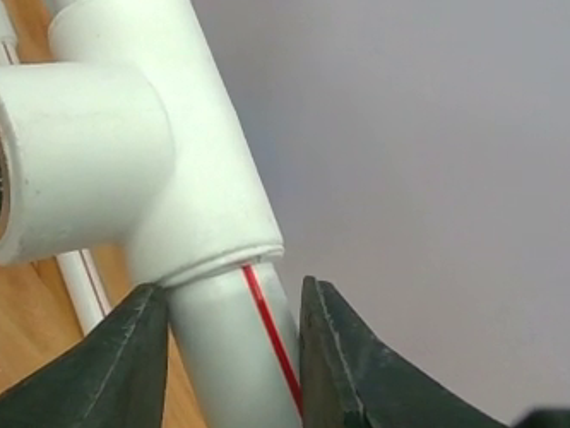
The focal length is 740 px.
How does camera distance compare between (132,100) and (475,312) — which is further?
(475,312)

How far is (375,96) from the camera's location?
0.532 meters

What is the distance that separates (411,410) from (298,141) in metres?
0.504

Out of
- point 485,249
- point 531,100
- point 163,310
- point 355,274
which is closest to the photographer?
point 163,310

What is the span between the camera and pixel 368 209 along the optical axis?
0.565 meters

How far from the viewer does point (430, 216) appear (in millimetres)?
536

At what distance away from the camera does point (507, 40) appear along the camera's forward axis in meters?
0.469

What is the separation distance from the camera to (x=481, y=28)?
1.559 feet

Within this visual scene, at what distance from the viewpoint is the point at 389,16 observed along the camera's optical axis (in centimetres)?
50.8

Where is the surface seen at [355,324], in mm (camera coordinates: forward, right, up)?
(117, 11, -17)

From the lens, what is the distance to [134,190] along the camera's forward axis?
13.2cm

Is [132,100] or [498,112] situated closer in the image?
[132,100]

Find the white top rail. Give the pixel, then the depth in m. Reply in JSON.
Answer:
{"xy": [242, 322], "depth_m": 0.135}

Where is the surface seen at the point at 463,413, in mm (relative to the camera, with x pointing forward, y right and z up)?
(83, 20, -22)

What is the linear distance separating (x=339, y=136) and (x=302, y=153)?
0.038 meters

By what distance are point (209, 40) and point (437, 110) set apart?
20.3 cm

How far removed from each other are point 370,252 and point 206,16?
23.2 cm

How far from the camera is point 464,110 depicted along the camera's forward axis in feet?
1.634
